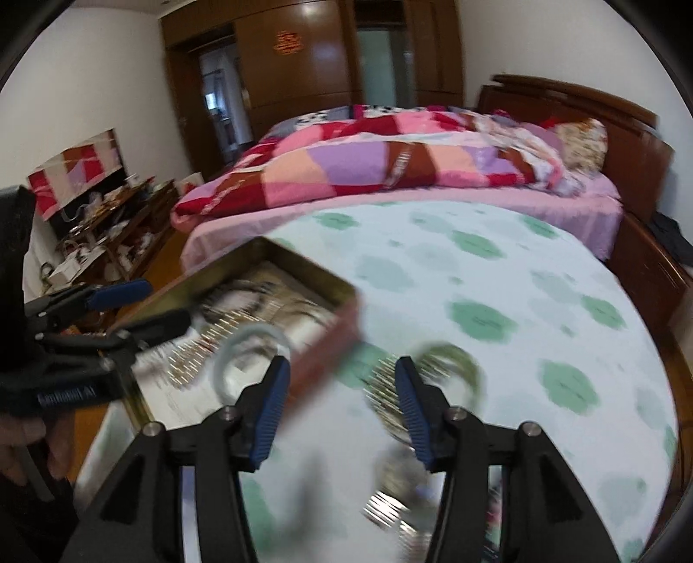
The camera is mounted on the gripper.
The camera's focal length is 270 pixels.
How much is the distance from the point at (247, 198) to the point at (455, 216)? Use mm. No need to be exact.

about 646 mm

What's the distance from my viewpoint to the point at (247, 198)? Use mm. No need to be exact.

about 760 mm

Which of the two, the point at (404, 350) or the point at (445, 433), is further from the camera?

the point at (404, 350)

